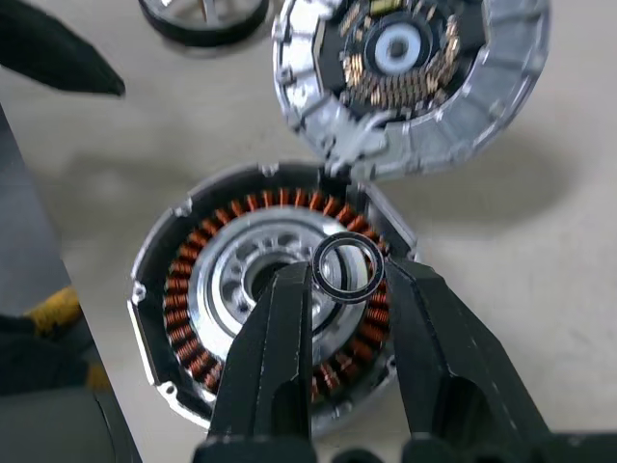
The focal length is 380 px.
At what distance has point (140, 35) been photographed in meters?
0.241

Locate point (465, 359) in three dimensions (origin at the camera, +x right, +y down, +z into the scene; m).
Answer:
(0.027, 0.020, 0.064)

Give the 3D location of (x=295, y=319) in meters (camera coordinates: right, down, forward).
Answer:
(-0.002, 0.016, 0.073)

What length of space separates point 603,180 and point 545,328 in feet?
0.246

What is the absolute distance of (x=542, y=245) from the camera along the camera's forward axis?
0.146 meters

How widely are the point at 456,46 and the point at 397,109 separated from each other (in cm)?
2.7

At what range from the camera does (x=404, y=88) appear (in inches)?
5.10

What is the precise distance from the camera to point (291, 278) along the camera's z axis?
8.9 cm

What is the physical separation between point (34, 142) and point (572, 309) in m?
0.261

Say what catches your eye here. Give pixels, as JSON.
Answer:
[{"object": "small dark ring", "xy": [348, 267]}]

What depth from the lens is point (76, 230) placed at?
0.558 ft

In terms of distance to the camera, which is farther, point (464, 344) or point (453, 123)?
point (453, 123)

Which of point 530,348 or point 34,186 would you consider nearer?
point 530,348

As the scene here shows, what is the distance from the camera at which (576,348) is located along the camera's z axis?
12.6 centimetres

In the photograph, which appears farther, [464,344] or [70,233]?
[70,233]

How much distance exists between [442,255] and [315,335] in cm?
6.3

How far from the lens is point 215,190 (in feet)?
0.453

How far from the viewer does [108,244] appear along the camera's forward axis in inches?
6.50
